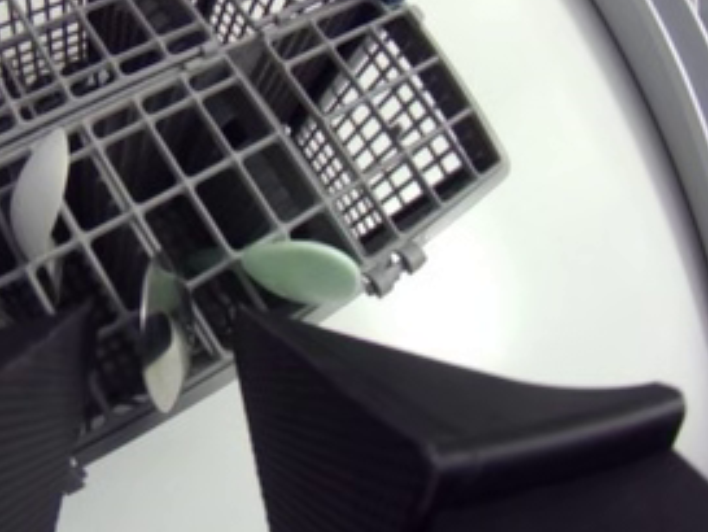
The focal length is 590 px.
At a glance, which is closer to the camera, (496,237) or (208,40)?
(208,40)

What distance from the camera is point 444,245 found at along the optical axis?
1.016 feet

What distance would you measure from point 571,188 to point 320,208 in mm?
264

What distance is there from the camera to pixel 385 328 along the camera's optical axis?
0.284 metres

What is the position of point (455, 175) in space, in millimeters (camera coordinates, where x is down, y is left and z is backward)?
(-26, -32, -177)

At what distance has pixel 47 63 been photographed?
0.127 meters

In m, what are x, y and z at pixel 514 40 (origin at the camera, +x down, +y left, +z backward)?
(-0.146, -0.119, -0.378)

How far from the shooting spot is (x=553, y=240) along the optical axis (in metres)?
0.345

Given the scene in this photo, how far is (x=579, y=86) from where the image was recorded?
0.395 meters

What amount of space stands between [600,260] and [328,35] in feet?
0.860

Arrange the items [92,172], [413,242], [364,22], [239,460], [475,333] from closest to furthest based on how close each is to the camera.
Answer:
[92,172]
[413,242]
[364,22]
[239,460]
[475,333]

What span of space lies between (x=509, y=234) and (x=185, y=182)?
23.6 cm

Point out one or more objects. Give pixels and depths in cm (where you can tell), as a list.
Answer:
- spoon (167, 297)
- cutlery basket (398, 136): 16.3 cm

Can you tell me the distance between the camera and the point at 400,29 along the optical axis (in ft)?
0.588

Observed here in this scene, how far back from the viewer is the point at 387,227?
0.157 meters

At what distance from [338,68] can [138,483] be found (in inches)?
7.07

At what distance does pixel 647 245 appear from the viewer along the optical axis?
15.16 inches

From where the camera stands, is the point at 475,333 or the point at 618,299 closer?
the point at 475,333
